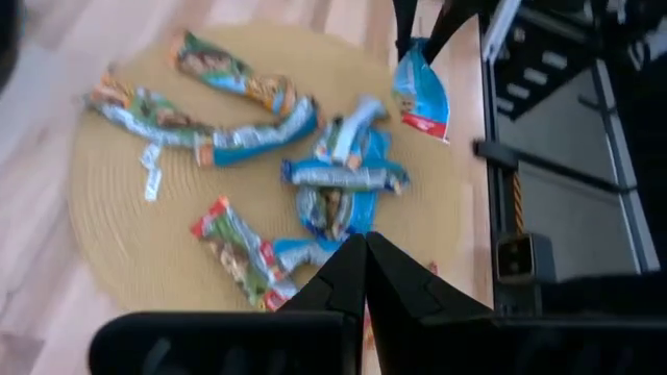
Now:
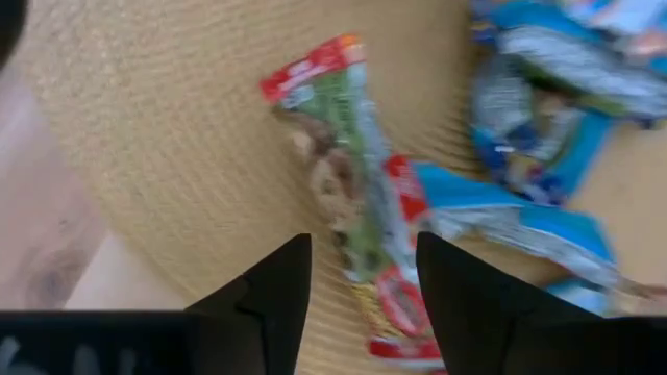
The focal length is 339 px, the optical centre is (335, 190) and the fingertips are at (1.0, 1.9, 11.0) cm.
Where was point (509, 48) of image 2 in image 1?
[296, 180]
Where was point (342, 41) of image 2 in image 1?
[220, 199]
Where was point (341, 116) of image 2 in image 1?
[227, 230]
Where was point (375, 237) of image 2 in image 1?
[257, 278]
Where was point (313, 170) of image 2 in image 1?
[220, 257]
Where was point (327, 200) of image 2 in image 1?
[230, 267]
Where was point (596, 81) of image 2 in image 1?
[344, 181]
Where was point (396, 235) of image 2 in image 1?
[269, 275]
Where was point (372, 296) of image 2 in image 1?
[265, 310]
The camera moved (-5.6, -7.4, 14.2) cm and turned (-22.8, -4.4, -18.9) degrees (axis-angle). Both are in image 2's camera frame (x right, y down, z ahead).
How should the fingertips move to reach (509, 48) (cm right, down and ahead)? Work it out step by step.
Match in image 1: (296, 180)
Lens distortion: small
With the camera's turn undone = (296, 180) rotated by (22.8, 4.4, 18.9) degrees = (349, 29)
Disparity in x = 349 - 509 = -160 px
Pixels from centre = 349 - 335 = 14 px
Depth = (focal length × move right - pixels from centre × move ahead) / disparity = (339 × (-5.6) - 14 × 14.2) / (-160) = (-1898.4 - 198.8) / (-160) = -2097.2 / (-160) = 13.1 cm
Right of the camera = (x - centre x) × depth / focal length = (509 - 335) × 13.1 / 339 = 6.7 cm
Down from the camera = (y - centre y) × depth / focal length = (48 - 190) × 13.1 / 339 = -5.5 cm
From the fingertips = (right, down, depth) - fingertips = (6.7, -5.5, 13.1) - (1.0, 1.9, 11.0) = (5.7, -7.4, 2.1) cm
Between the fingers? no
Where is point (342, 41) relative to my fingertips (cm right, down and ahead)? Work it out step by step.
Match in image 1: (220, 199)
Lens distortion: small
With the camera's turn undone = (220, 199) rotated by (22.8, 4.4, 18.9) degrees = (266, 24)
Disparity in x = 266 - 342 = -76 px
Pixels from centre = 266 - 335 = -69 px
Depth = (focal length × move right - pixels from centre × move ahead) / disparity = (339 × (-5.6) - (-69) × 14.2) / (-76) = (-1898.4 - (-979.8)) / (-76) = -918.6 / (-76) = 12.1 cm
Right of the camera = (x - centre x) × depth / focal length = (342 - 335) × 12.1 / 339 = 0.2 cm
Down from the camera = (y - centre y) × depth / focal length = (41 - 190) × 12.1 / 339 = -5.3 cm
From the fingertips = (right, down, depth) - fingertips = (0.2, -5.3, 12.1) - (1.0, 1.9, 11.0) = (-0.8, -7.2, 1.1) cm
Between the fingers? no
